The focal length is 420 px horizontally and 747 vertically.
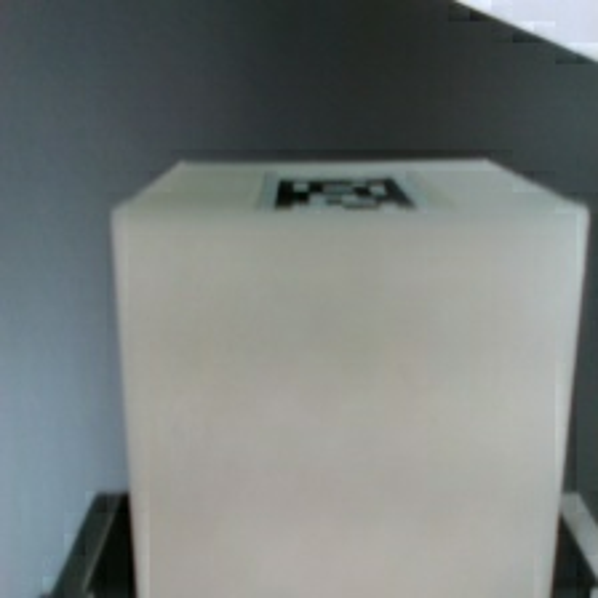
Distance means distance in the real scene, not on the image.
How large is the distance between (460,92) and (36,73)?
137mm

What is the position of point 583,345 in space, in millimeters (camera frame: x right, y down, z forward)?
(102, 11, 154)

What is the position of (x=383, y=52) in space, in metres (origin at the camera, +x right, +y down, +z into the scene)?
(0.026, -0.044, 0.136)

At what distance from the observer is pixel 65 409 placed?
0.501 ft

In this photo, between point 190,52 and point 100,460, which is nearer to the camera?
point 190,52

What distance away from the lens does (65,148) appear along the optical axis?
0.456ft

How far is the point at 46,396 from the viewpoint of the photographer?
0.498 feet

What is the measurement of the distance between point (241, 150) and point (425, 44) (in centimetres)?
6.3

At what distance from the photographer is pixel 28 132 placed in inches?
5.43

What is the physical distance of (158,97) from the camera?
13.7cm

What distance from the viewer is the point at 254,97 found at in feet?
0.453

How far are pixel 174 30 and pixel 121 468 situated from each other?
9.0 centimetres

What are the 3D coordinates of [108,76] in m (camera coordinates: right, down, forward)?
(-0.063, -0.039, 0.136)

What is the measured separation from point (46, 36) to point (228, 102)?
58 millimetres

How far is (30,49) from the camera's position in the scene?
0.134 metres

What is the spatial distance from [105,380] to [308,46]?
0.317ft

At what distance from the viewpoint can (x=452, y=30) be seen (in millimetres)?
136

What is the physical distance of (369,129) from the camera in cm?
14.0

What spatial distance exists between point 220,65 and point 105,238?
0.051 metres

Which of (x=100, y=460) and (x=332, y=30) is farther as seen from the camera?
(x=100, y=460)
